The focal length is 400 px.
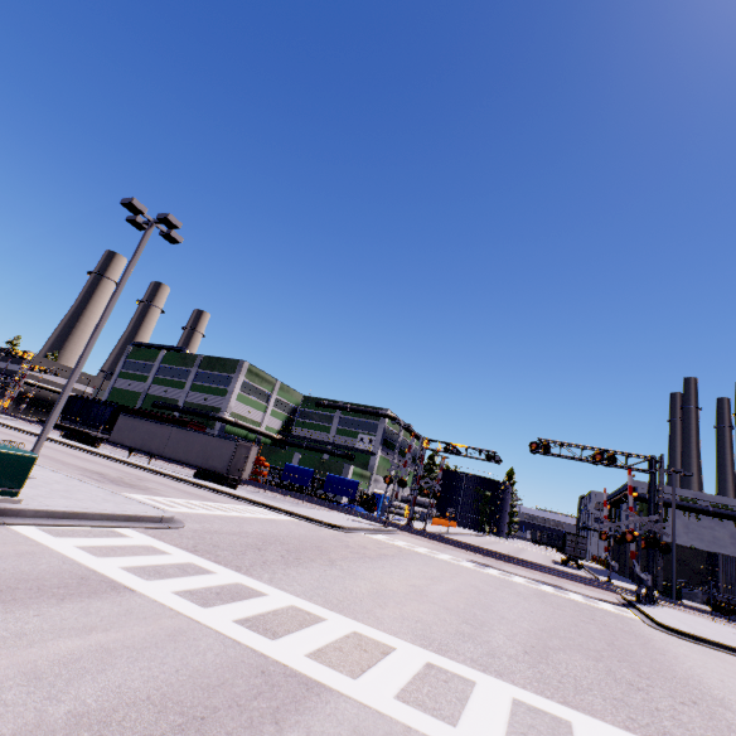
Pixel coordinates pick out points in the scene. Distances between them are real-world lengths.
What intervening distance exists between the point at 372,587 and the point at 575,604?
12.3 metres

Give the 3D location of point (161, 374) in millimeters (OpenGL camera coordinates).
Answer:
(-31157, -1076, -62452)

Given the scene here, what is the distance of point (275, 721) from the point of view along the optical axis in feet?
14.2

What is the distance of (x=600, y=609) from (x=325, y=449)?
47.0m

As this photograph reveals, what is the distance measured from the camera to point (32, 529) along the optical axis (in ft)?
29.1

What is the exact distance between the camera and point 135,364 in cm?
6558

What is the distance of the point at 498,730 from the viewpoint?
5.27 meters

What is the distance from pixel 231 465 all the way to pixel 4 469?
23646mm

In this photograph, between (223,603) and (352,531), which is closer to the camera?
(223,603)

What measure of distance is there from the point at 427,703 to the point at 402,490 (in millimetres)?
71126

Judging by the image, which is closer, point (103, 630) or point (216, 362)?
point (103, 630)

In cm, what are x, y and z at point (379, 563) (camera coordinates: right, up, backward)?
(49, -751, -1569)

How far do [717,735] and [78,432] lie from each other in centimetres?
4886

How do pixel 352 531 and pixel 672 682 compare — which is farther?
pixel 352 531

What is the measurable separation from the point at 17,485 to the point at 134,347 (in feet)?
214

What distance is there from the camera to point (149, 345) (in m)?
67.0

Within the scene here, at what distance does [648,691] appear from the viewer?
27.5ft

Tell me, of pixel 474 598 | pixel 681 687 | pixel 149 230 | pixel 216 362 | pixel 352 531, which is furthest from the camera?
pixel 216 362

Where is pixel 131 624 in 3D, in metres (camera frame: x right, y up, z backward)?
(-3.19, -3.48, -5.71)

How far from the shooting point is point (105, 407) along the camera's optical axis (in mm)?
56408

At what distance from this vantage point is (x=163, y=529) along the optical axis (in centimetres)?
1207

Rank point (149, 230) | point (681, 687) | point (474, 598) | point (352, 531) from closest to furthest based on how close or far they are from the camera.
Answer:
point (681, 687)
point (474, 598)
point (149, 230)
point (352, 531)

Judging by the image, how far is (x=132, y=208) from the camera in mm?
15283
